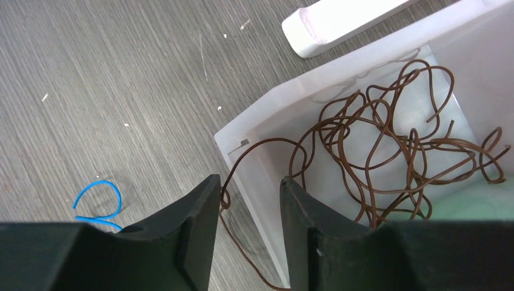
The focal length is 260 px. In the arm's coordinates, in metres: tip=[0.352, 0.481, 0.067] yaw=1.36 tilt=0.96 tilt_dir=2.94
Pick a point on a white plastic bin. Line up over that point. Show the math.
White plastic bin: at (433, 39)
Spot straight below the gripper: (250, 178)
Gap right in the picture ≈ 0.087 m
Gap up in the picture ≈ 0.067 m
Picture right, in the arm's axes = (cos(yaw), sin(yaw)) = (cos(1.36), sin(1.36)) = (0.209, 0.978)
Picture up, in the arm's axes = (-sin(yaw), cos(yaw)) = (-0.978, 0.209)
Move = gap right * picture right + gap up * picture up = 0.087 * (0.209, 0.978) + 0.067 * (-0.978, 0.209) = (-0.047, 0.099) m
New position = tip + move = (0.352, 0.481) + (-0.047, 0.099) = (0.305, 0.580) m
Distance to move = sqrt((-0.047)^2 + 0.099^2) = 0.110 m
Lined up before the move (within 0.02 m)? 0.110 >= 0.02, so no
